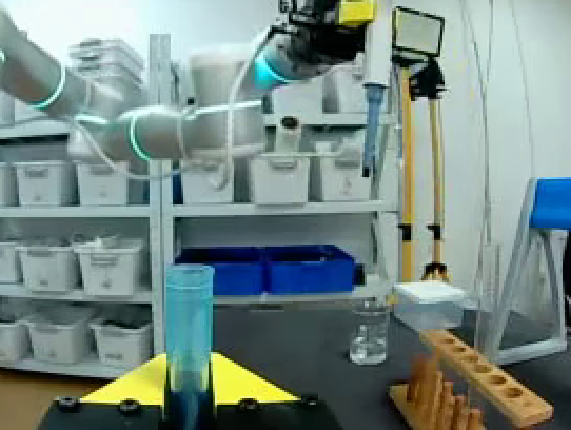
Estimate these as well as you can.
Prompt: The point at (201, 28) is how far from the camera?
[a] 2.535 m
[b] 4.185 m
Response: a

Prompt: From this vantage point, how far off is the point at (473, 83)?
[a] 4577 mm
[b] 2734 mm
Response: b

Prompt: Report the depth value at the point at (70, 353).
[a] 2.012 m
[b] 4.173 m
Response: a

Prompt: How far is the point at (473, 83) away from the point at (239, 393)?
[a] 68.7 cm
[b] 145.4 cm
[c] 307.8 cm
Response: c

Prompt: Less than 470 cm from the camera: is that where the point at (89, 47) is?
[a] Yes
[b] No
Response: a

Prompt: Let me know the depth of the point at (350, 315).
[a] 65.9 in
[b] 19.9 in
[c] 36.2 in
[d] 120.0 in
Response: c

